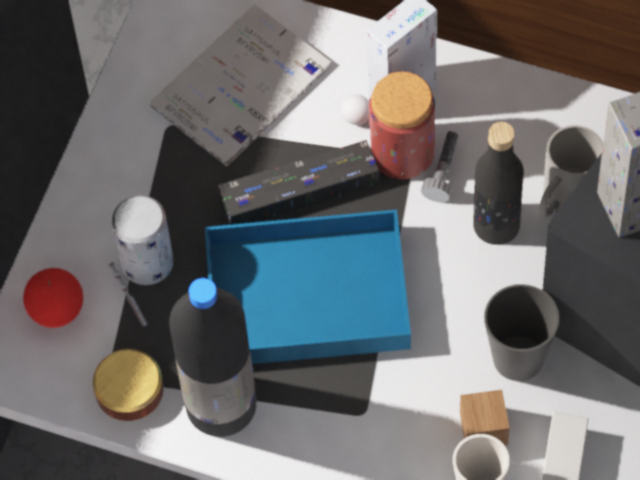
[INFO] the jar width: 0.08 m
[INFO] estimated depth of the mug at 567,164: 3.38 m
[INFO] the jar distance from lens: 3.27 m
